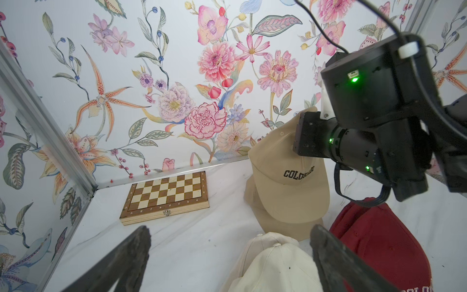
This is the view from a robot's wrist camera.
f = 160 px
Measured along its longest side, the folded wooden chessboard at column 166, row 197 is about 23.7 cm.
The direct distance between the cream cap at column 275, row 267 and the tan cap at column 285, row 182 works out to 14.7 cm.
